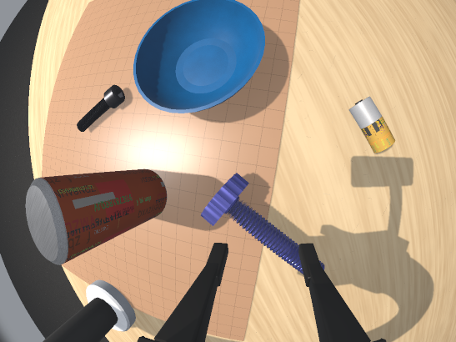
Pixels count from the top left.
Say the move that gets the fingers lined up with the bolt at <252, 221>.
left by 1.0 centimetres, then up by 0.9 centimetres
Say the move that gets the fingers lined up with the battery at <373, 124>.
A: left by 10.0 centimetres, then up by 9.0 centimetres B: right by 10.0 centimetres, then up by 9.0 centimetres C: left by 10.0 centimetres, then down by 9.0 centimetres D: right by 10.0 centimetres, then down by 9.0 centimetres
B
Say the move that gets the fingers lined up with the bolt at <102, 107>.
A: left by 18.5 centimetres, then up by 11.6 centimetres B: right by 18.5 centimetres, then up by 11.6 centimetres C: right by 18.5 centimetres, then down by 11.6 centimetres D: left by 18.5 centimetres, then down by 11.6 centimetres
A
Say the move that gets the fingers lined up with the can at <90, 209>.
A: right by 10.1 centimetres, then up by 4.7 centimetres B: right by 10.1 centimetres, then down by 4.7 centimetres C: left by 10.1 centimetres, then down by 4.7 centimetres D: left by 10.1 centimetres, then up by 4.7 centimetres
D
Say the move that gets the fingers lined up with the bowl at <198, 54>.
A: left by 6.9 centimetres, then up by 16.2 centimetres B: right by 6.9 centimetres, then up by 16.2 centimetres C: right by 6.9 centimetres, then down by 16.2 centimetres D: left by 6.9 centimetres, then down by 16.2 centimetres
A
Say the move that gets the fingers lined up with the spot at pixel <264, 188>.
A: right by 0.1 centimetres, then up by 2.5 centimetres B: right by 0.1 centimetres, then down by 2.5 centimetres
A
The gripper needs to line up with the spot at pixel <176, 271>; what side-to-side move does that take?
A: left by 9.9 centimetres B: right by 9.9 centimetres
A
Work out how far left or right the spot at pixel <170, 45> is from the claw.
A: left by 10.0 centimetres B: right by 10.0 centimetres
A
